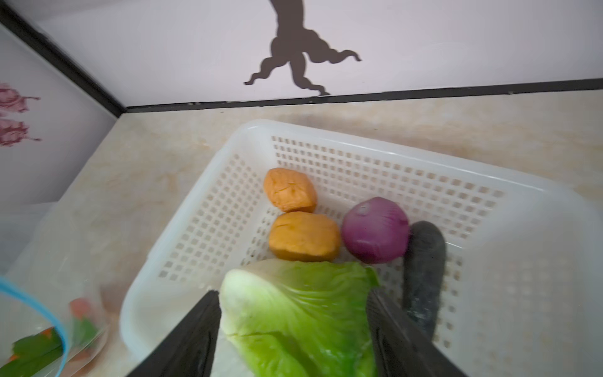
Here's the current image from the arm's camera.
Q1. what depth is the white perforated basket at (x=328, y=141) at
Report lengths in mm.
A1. 245 millimeters

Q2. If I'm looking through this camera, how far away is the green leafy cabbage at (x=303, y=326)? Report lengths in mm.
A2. 165 millimeters

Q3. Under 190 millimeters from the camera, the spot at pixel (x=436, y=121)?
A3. no

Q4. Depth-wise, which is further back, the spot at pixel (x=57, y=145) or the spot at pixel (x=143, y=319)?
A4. the spot at pixel (x=57, y=145)

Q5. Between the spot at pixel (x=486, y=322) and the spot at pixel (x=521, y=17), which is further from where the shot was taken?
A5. the spot at pixel (x=521, y=17)

